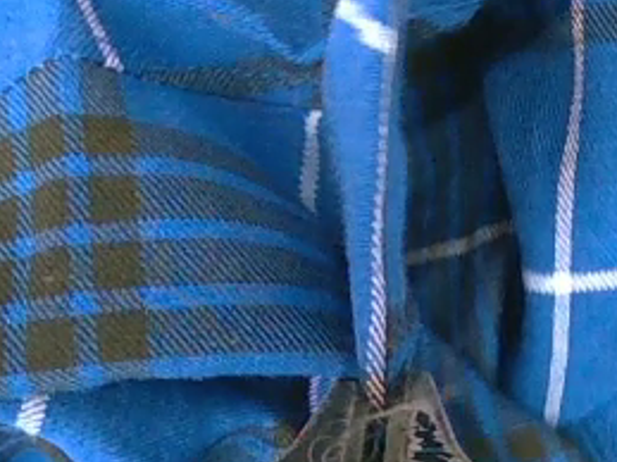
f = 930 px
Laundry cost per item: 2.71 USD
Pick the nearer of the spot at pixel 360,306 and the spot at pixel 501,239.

The spot at pixel 360,306.

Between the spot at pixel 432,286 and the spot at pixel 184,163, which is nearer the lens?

The spot at pixel 184,163.

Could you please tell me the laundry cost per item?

2.71 USD

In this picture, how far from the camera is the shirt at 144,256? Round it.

15 cm.

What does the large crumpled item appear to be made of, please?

Woven fabric

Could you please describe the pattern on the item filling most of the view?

It has a plaid pattern of blue and olive-brown with thin white lines.

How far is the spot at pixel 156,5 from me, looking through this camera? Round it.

17 cm.

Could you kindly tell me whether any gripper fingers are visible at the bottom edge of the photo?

Yes, they are.

